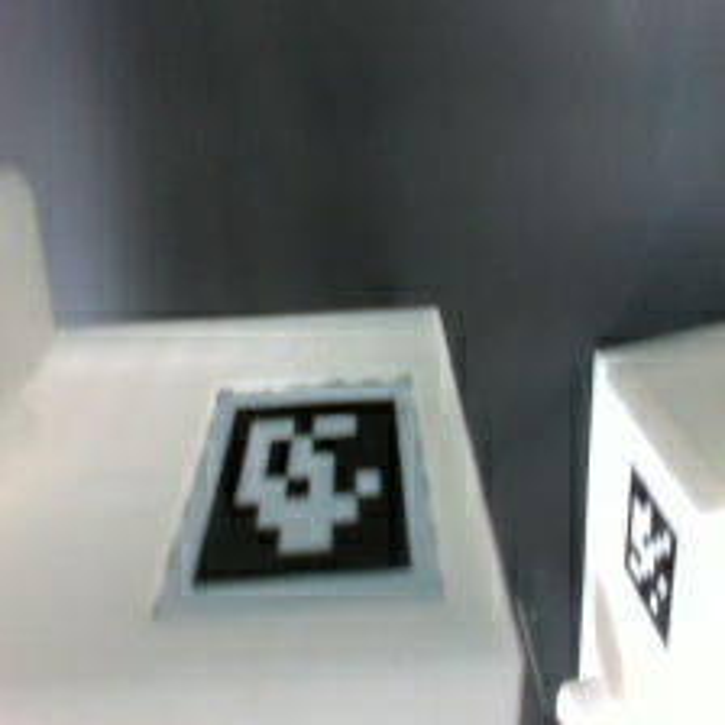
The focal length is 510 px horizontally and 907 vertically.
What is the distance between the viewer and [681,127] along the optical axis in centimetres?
13.5

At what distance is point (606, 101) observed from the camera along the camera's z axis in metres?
0.133

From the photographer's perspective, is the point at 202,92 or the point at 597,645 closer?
the point at 202,92

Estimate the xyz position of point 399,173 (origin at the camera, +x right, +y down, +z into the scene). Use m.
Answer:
(0.008, -0.027, 0.134)

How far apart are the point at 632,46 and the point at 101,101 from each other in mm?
132

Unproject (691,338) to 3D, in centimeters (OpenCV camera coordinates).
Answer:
(9.2, -0.3, 14.5)

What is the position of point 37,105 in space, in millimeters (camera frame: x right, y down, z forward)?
(-79, -34, 123)

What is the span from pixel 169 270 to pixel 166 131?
2.0cm

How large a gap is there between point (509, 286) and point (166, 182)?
9.3 centimetres

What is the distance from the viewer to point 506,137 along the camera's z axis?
0.133 metres

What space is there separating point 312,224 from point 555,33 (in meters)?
0.067

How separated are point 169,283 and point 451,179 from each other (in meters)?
0.076

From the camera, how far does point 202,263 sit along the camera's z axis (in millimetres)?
135

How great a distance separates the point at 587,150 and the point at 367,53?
6.0cm

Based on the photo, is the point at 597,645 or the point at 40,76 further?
the point at 597,645

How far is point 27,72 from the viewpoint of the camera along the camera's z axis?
12.1 centimetres

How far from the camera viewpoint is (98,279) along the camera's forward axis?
13.4cm

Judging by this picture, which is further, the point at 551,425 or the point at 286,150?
the point at 551,425

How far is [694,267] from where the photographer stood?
14.4 cm

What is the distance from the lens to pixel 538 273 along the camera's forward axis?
0.467 ft

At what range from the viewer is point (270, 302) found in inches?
5.45
